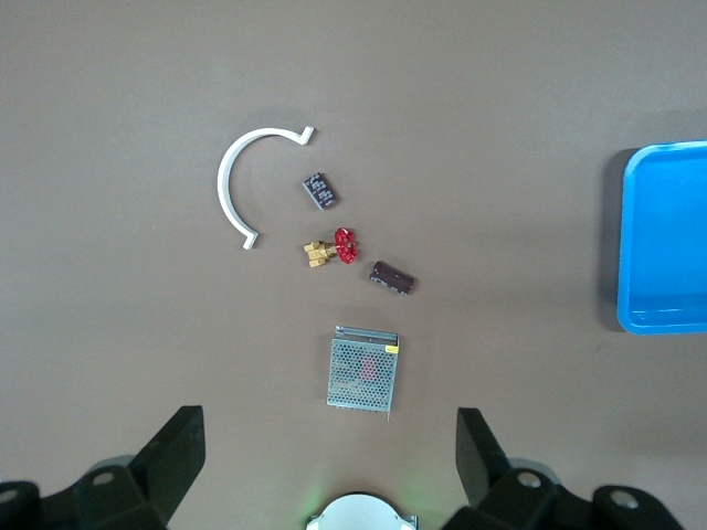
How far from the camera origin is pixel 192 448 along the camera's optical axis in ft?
0.466

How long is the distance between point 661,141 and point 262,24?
0.570 metres

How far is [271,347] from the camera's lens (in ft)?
2.257

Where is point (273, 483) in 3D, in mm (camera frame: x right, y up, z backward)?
(-146, -372, -741)

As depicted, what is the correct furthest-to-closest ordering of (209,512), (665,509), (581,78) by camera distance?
(209,512)
(581,78)
(665,509)

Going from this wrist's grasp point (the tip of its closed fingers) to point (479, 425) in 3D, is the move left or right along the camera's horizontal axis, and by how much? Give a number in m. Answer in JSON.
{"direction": "right", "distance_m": 0.049}

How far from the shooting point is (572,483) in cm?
69.7

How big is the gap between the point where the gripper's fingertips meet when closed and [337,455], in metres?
0.611

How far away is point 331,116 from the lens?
1.986ft

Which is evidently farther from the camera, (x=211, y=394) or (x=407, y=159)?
(x=211, y=394)

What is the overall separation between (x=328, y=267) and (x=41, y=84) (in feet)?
1.645

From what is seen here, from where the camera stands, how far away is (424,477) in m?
0.716

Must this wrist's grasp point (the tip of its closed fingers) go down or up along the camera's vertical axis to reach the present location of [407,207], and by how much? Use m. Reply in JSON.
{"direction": "up", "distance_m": 0.154}

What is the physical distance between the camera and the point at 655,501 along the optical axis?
9.7 centimetres

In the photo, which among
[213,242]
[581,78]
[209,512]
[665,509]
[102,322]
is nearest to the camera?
[665,509]

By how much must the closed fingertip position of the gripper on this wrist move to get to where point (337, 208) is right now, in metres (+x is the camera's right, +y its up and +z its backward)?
(-0.019, 0.153, -0.469)

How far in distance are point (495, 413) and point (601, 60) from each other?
533 mm

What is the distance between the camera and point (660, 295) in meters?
0.621

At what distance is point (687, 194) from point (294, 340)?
1.991 ft

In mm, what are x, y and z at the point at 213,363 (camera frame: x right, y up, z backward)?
(-235, -155, -702)

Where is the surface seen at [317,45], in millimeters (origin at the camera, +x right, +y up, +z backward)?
(-54, 309, -587)

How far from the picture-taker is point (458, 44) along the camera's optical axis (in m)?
0.573

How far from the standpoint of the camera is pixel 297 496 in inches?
29.23

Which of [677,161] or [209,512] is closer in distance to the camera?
[677,161]

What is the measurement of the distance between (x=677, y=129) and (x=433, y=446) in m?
0.586

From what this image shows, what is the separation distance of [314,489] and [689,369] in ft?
2.068
